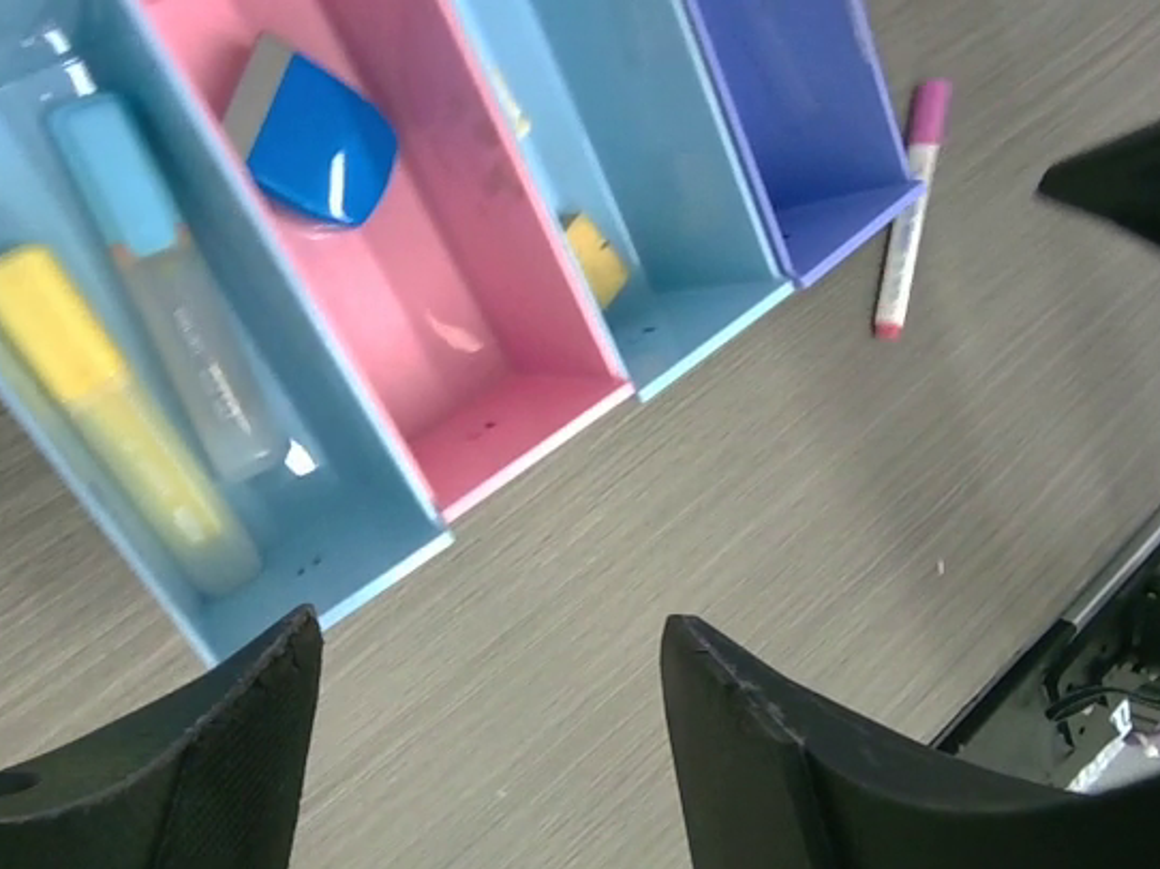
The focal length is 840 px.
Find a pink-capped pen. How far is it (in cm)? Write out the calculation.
Position in the image: (932, 97)
Opposite edges: (888, 339), (936, 80)
Apparent size = sqrt((936 - 888)^2 + (339 - 80)^2) = 263 px
Real size ≈ 12.3 cm
Depth = focal length * real size / apparent size = 840 * 12.3 / 263 = 39.3 cm
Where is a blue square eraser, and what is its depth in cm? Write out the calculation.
Position in the image: (317, 148)
Opposite edges: (235, 95), (385, 185)
Apparent size = sqrt((385 - 235)^2 + (185 - 95)^2) = 175 px
Real size ≈ 5.0 cm
Depth = focal length * real size / apparent size = 840 * 5.0 / 175 = 24.0 cm
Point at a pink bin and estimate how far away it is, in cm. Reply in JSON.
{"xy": [456, 300], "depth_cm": 30.9}
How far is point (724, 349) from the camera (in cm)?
37.7
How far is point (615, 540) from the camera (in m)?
0.366
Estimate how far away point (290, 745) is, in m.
0.126
